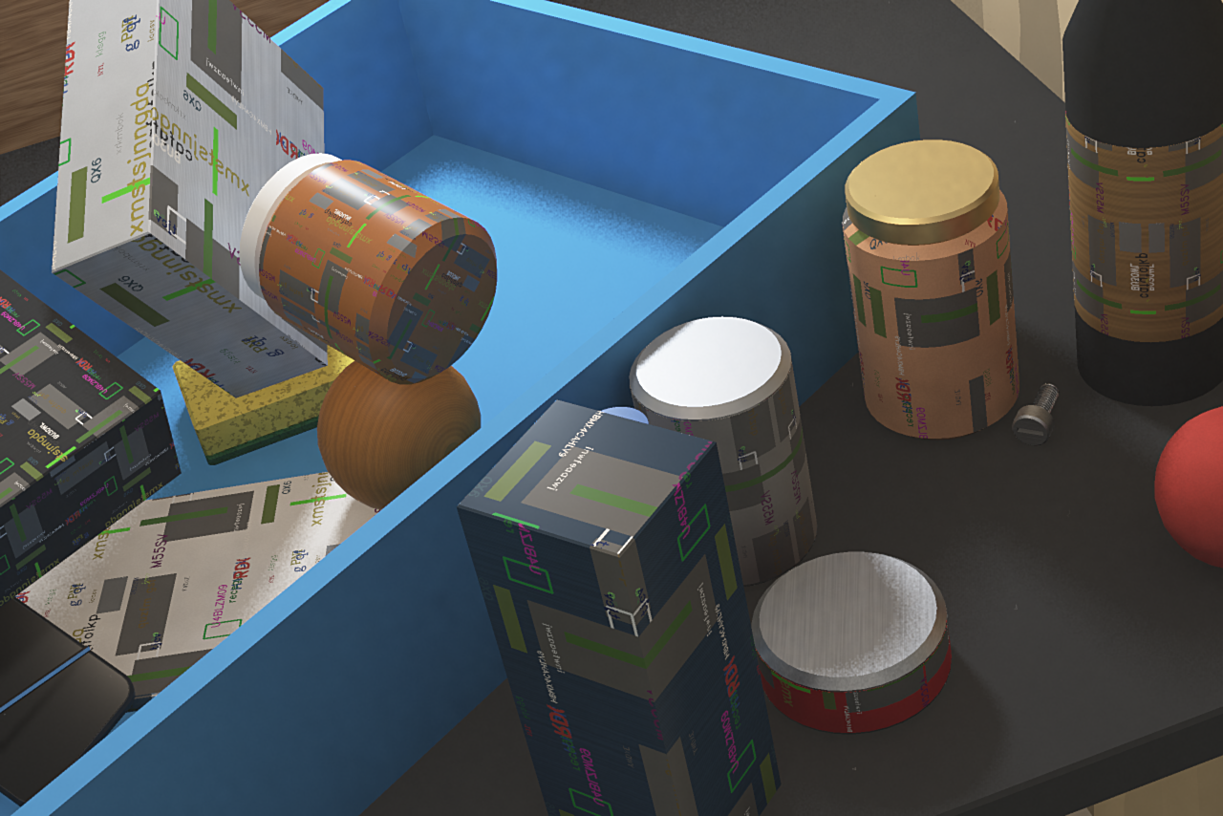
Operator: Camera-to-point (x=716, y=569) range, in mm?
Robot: About 761mm
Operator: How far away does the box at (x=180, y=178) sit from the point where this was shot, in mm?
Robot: About 994mm
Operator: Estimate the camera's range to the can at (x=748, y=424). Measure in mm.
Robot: About 892mm
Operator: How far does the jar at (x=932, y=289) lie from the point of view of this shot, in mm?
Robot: About 947mm
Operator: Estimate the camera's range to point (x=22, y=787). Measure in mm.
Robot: About 913mm
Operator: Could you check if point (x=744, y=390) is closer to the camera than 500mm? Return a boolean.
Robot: False
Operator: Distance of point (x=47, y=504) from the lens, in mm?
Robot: About 919mm
